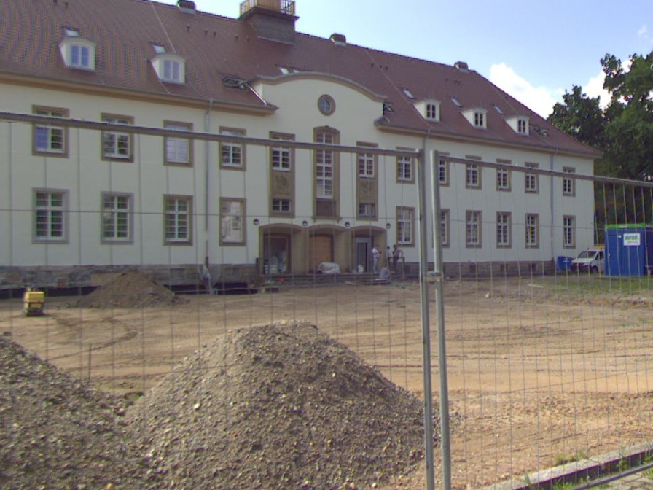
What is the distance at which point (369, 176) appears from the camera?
45214 millimetres

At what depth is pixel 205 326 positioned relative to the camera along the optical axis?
21.2 meters

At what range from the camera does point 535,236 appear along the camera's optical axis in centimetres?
5299

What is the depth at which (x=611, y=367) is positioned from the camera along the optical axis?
11.8m

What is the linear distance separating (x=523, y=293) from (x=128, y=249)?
19.6 meters

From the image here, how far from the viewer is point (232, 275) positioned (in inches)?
1608

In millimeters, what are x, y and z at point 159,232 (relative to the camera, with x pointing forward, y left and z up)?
(38812, 8275, 644)

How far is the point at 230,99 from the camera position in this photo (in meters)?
40.1

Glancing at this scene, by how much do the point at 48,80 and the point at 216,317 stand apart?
1826 centimetres

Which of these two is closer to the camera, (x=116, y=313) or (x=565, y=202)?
(x=116, y=313)

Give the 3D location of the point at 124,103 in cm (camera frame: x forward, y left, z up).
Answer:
(3808, 976, 675)

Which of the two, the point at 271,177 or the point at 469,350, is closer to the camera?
the point at 469,350

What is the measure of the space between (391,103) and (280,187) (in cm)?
1108

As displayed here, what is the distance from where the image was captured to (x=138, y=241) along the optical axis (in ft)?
126

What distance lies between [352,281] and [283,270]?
4187 mm

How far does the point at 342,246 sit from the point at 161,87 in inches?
525

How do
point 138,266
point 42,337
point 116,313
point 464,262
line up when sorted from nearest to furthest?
point 42,337 < point 116,313 < point 138,266 < point 464,262

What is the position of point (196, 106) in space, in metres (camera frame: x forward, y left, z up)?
(39.81, 6.68, 7.01)

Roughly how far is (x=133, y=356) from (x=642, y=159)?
7064 centimetres

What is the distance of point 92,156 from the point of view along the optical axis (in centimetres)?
3728

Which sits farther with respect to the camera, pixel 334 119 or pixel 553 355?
pixel 334 119

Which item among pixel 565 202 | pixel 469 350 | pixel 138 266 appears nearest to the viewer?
pixel 469 350

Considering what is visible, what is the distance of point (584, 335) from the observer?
1699 cm
